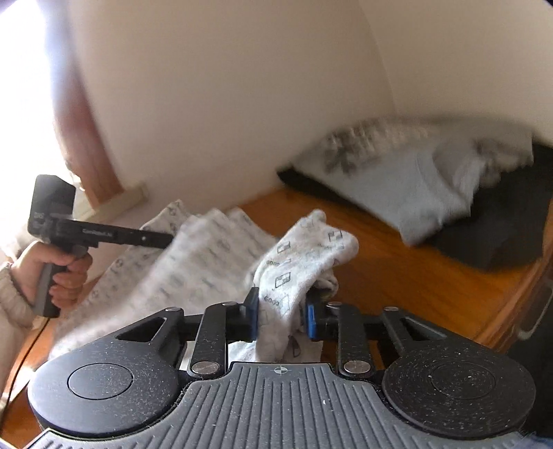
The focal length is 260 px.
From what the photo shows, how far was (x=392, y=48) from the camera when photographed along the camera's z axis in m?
0.409

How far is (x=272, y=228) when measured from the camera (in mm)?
336

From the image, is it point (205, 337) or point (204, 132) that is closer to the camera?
point (205, 337)

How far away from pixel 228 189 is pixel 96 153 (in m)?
0.250

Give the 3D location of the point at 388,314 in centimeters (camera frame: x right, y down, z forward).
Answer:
(3.7, 2.9, 8.2)

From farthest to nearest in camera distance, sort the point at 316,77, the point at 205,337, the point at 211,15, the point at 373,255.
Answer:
1. the point at 316,77
2. the point at 211,15
3. the point at 373,255
4. the point at 205,337

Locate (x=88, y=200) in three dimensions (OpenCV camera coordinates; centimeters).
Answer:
(-33.4, -5.3, 34.8)

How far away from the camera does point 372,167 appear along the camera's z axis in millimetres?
292

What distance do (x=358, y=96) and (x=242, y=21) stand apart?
288 millimetres

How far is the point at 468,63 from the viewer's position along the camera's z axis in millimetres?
285

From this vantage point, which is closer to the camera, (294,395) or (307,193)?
(294,395)

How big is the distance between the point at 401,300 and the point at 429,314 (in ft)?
0.081

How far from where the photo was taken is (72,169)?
1.051 ft

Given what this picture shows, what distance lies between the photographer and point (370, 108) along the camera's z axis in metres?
0.505

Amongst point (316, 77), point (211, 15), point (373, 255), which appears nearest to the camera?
point (373, 255)

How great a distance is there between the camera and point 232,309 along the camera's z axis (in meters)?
0.094

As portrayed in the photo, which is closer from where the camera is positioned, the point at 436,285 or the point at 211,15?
the point at 436,285

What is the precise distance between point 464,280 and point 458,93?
39.1 centimetres

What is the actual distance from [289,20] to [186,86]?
24.4 centimetres

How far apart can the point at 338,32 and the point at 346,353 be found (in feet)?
1.933

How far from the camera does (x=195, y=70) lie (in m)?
0.359

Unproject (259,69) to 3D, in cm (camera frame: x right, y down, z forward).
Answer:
(-4.4, -29.1, 40.0)

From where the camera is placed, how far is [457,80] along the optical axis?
32.7cm
